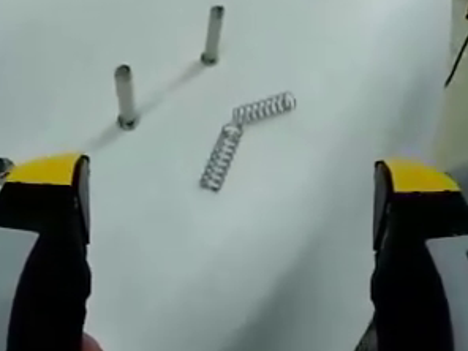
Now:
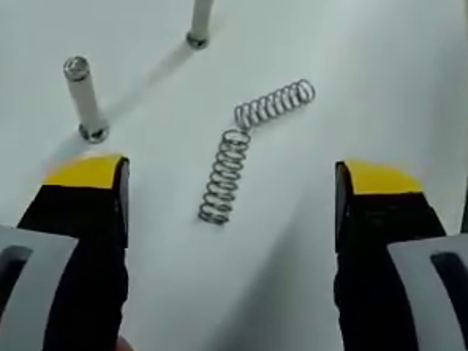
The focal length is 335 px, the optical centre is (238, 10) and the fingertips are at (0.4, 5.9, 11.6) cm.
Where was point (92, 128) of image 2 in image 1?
[127, 119]
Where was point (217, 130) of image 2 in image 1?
[219, 125]
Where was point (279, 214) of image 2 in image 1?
[266, 195]
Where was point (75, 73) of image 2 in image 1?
[121, 76]
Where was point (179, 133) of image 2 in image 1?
[191, 126]
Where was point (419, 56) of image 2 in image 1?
[396, 80]
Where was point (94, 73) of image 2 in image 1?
[133, 77]
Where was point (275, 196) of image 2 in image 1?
[263, 180]
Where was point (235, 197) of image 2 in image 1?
[227, 174]
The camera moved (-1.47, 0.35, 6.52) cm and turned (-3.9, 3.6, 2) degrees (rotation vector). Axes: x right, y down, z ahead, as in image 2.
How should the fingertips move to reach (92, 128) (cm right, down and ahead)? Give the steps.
Same point in image 1: (127, 119)
Lens distortion: too large to triangulate
Estimated depth ≈ 15.5 cm
Right of the camera ≈ -7.6 cm
Down from the camera ≈ 6.2 cm
From the fingertips = (right, down, depth) - fingertips = (-7.6, 6.2, 15.5) - (0.4, 5.9, 11.6) = (-8.0, 0.3, 3.9) cm
Is that point where the fingertips would close? no
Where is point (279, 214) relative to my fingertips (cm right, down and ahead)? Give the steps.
Same point in image 1: (266, 195)
Lens distortion: too large to triangulate
Estimated depth ≈ 14.9 cm
Right of the camera ≈ 2.1 cm
Down from the camera ≈ 10.6 cm
From the fingertips = (right, down, depth) - fingertips = (2.1, 10.6, 14.9) - (0.4, 5.9, 11.6) = (1.7, 4.7, 3.3) cm
Is that point where the fingertips would close? no
